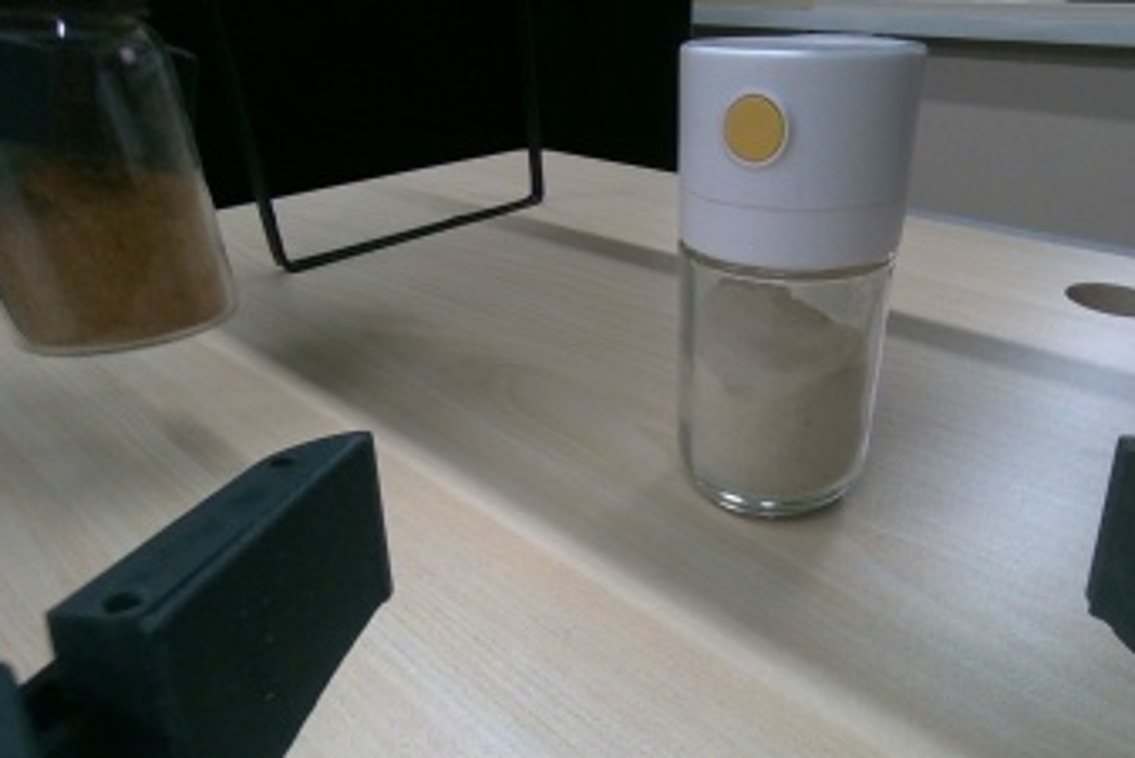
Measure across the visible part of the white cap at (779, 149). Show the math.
Actual size ≈ 6.2 cm
Edge pixels: (682, 147), (911, 154)
Size in the image = √((911 − 682)² + (154 − 147)²) = 229 px
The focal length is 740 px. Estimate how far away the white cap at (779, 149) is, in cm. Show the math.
Distance from the camera = focal length × actual size ÷ size in the image = 740 × 6.2 ÷ 229 = 20.0 cm
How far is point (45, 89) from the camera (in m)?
0.219
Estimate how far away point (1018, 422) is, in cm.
30.8
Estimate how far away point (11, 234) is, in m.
0.232
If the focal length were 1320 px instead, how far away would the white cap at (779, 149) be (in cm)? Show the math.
Distance from the camera = focal length × actual size ÷ size in the image = 1320 × 6.2 ÷ 229 = 35.7 cm
